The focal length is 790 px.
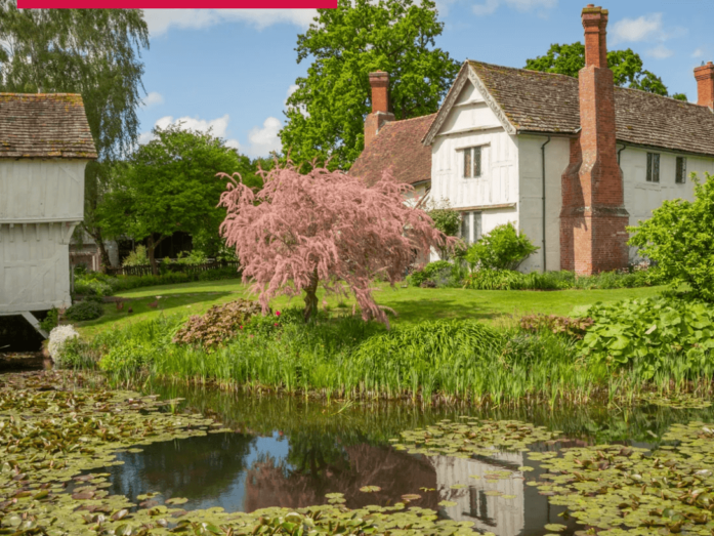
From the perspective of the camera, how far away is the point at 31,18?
35653 millimetres

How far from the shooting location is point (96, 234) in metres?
40.4

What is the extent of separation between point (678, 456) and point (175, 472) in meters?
5.22

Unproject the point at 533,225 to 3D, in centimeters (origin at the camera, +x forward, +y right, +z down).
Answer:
(2709, 606, -144)

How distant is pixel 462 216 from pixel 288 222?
16.2 meters

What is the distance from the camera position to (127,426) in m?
10.2

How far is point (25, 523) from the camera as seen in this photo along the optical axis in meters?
6.46

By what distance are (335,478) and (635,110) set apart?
84.4ft

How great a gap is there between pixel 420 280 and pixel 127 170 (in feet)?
59.0

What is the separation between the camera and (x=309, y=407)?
1176cm

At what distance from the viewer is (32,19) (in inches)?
1404

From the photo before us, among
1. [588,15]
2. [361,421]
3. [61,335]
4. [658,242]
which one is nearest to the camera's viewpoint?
[361,421]

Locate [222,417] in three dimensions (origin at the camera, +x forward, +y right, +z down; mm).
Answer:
(11163, -1868, 2089)

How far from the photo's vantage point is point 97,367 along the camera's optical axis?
1624 centimetres

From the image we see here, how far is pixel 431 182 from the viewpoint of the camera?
30211 millimetres

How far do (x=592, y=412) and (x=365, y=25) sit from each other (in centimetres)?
3169

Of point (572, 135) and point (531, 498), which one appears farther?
point (572, 135)

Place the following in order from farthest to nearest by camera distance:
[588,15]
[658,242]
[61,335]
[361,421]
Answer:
[588,15] → [61,335] → [658,242] → [361,421]

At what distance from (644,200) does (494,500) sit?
24077mm

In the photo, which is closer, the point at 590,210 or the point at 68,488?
the point at 68,488

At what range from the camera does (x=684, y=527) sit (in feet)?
20.2

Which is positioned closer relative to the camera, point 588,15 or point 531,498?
point 531,498

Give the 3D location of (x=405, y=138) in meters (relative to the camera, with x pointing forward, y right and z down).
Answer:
(34.20, 2.09, -5.57)
